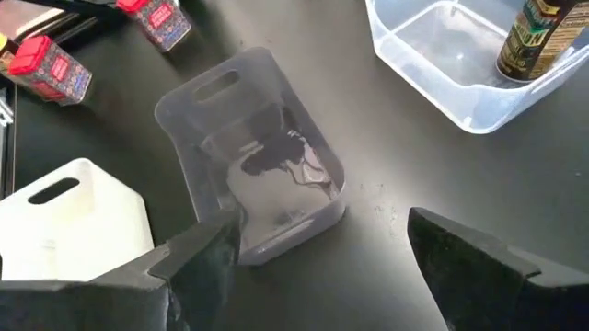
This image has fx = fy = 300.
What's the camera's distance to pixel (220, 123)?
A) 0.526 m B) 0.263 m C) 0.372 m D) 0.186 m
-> C
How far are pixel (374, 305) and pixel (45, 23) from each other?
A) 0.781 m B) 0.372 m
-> A
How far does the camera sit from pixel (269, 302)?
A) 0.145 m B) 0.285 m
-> B
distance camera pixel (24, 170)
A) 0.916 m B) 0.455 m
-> B
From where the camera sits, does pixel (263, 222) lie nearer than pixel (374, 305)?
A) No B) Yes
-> A
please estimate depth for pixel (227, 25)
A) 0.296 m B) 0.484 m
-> B
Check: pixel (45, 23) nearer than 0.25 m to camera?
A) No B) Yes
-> A
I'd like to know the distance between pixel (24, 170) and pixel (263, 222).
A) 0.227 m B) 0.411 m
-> B
